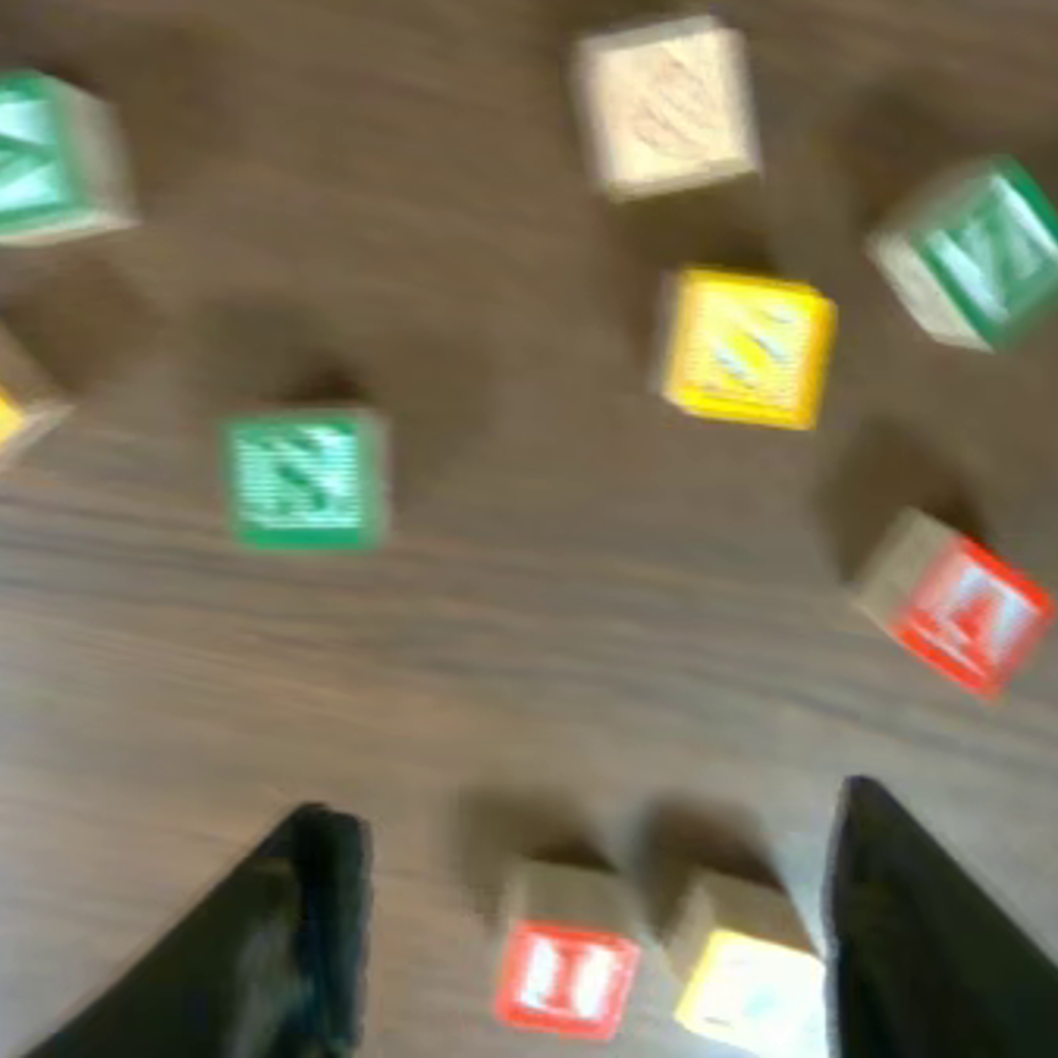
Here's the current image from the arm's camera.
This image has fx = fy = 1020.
Operator: The wooden letter block at (959, 607): how long?
a) 2cm
b) 4cm
Robot: b
Operator: Judging by the image, how wide do you think the wooden letter block at (959, 607) is?
a) 1cm
b) 3cm
c) 6cm
Robot: b
Operator: What's the minimum gripper opening that fits around the yellow block at (751, 324)?
a) 2cm
b) 1cm
c) 4cm
d) 7cm
Robot: c
Operator: Along the viewing direction, how far away is the wooden letter block at (959, 607)?
a) 25cm
b) 6cm
c) 3cm
d) 12cm
Robot: a
